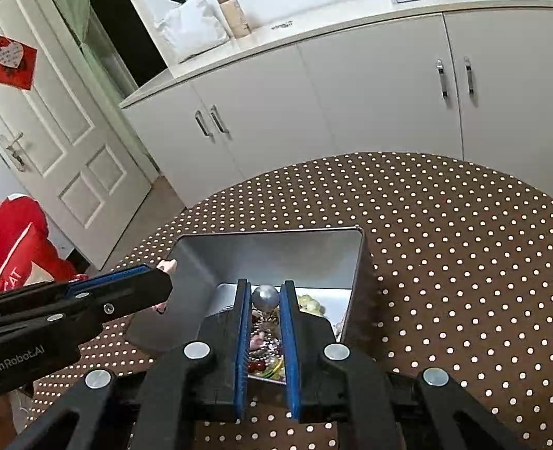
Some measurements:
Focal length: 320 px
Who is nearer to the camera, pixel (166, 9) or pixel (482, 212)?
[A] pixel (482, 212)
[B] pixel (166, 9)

[A] pixel (482, 212)

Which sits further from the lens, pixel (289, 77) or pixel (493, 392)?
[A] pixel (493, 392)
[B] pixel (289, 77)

[B] pixel (289, 77)

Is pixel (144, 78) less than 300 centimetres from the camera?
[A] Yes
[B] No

[A] Yes

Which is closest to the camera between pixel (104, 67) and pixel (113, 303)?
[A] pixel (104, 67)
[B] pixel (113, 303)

[B] pixel (113, 303)

